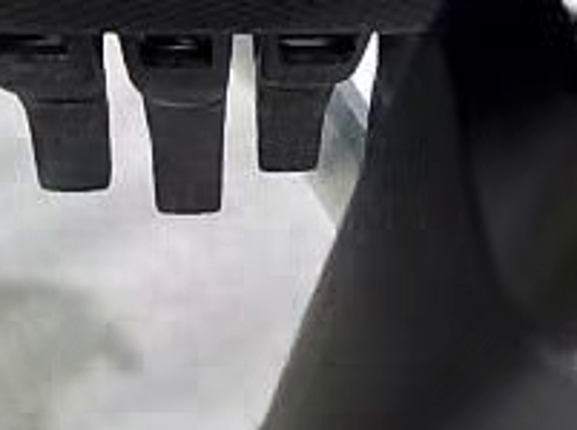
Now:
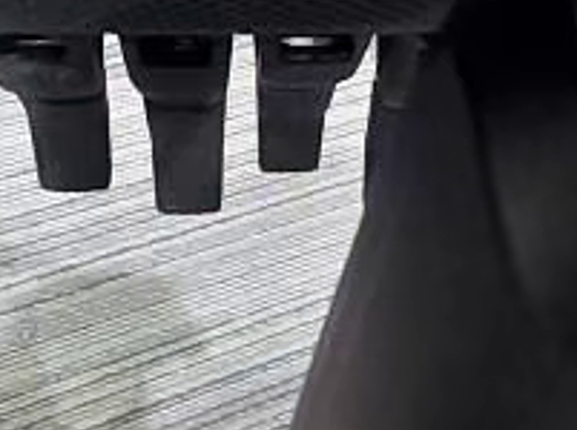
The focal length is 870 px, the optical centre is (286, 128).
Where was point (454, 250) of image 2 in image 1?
on the gripper
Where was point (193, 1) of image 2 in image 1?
on the gripper
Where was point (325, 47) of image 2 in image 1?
on the gripper
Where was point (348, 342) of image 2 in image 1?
on the gripper
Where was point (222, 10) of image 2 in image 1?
on the gripper
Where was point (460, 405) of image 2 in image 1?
on the gripper
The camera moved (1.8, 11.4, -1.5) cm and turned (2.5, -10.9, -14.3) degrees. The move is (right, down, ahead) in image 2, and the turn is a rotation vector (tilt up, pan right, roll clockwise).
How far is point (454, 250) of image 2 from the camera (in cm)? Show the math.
Match in image 1: it moves with the camera, so can't triangulate
Depth ≈ 7.5 cm
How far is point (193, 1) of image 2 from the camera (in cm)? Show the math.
Match in image 1: it moves with the camera, so can't triangulate
Depth ≈ 8.9 cm
